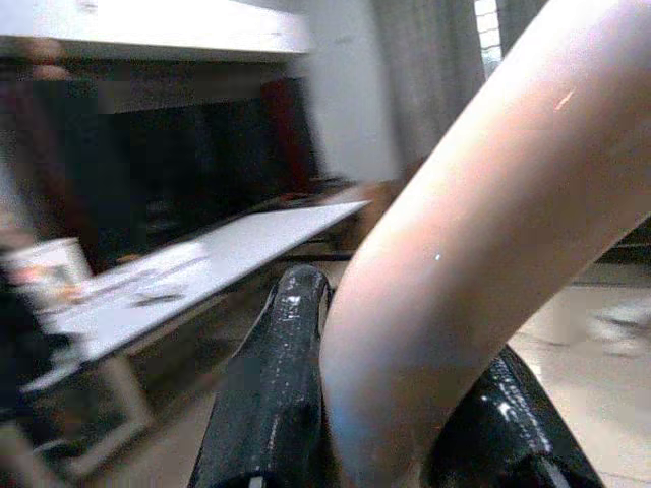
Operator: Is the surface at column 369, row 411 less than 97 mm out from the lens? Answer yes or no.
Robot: Yes.
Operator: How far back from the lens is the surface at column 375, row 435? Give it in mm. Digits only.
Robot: 58
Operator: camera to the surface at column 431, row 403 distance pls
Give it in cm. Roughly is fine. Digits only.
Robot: 6
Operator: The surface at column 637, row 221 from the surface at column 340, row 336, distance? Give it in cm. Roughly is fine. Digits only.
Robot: 4
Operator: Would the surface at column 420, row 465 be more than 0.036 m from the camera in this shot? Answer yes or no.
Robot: Yes.
